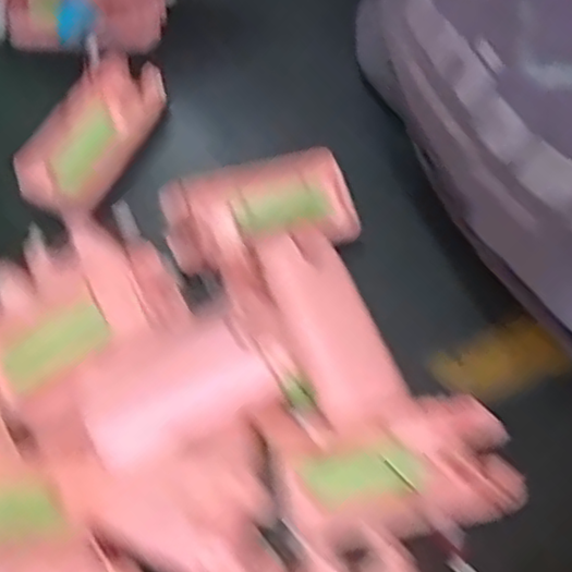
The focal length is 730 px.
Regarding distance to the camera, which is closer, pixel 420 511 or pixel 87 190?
pixel 420 511

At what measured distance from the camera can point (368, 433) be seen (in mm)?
319

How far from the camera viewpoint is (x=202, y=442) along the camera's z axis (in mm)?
304

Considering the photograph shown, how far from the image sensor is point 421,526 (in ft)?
1.009

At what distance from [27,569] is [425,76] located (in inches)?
10.19

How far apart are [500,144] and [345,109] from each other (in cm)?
17.7

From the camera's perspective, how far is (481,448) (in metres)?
0.321

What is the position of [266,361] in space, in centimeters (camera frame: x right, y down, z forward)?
(-0.8, 3.2, 31.4)

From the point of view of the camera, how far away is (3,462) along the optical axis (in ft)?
1.025

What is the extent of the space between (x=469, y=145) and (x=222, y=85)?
0.204m

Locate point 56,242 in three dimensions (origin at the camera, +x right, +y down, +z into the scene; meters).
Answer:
(-0.119, -0.023, 0.377)

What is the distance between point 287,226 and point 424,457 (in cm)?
13.2

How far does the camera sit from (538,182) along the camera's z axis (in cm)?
28.1

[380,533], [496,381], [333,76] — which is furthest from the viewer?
[333,76]

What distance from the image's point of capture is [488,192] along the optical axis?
303mm

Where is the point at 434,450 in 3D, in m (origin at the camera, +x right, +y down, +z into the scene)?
(0.064, 0.071, 0.320)

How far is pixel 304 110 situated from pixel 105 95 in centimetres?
12.1

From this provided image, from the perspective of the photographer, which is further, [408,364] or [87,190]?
[87,190]

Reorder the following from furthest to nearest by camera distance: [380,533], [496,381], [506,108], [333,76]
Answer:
1. [333,76]
2. [496,381]
3. [380,533]
4. [506,108]

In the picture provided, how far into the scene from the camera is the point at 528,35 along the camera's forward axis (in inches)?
10.03

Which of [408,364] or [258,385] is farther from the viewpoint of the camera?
[408,364]

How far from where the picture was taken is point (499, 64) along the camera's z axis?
272 millimetres

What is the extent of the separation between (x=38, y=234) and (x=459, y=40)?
0.232 meters
